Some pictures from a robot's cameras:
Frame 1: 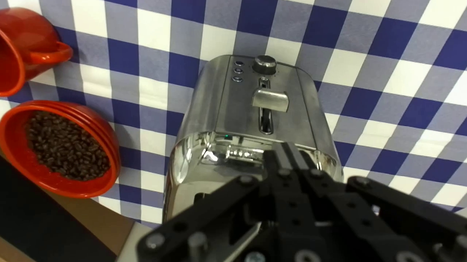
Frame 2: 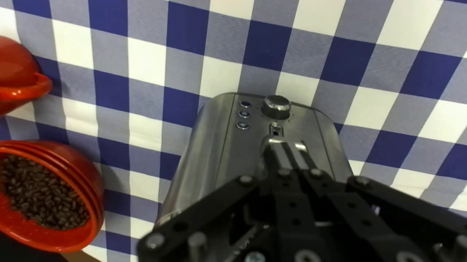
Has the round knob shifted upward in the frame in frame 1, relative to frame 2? yes
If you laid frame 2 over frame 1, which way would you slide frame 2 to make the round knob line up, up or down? up
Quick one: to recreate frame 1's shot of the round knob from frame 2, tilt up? no
